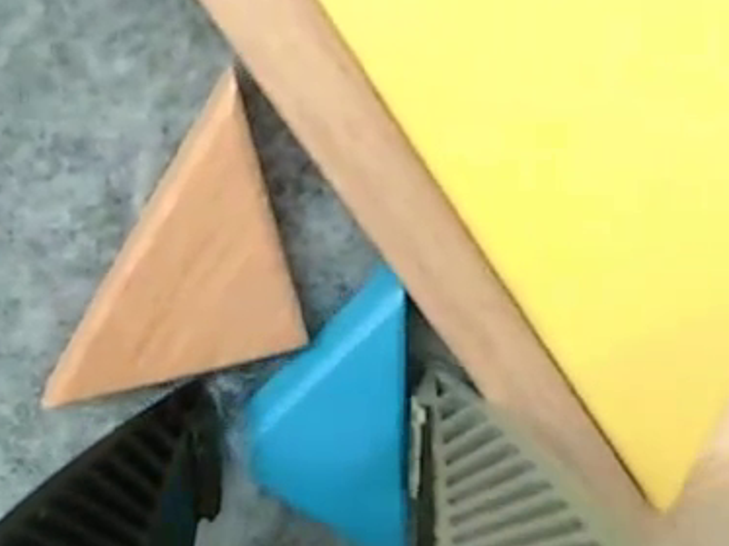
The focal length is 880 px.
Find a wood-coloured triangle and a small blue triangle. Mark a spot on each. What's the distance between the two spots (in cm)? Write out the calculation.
Wood-coloured triangle: at (191, 283), depth: about 10.1 cm
Small blue triangle: at (330, 428), depth: about 11.1 cm
Offset across the image: about 2.5 cm
Depth offset = 11.1 - 10.1 = 1.0 cm
Total distance = sqrt(offset across the image^2 + depth offset^2) = sqrt(2.5^2 + 1.0^2) = 2.7 cm
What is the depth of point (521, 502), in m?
0.096
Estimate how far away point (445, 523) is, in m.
0.095
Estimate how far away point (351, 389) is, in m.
0.108
